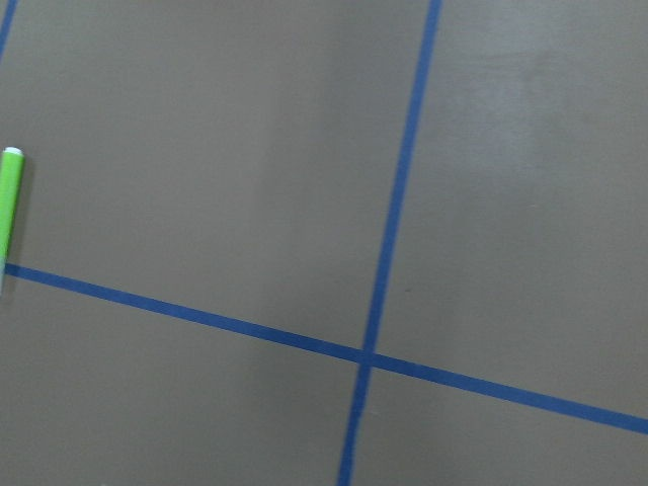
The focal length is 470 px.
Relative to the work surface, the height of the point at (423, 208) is 0.0 centimeters.
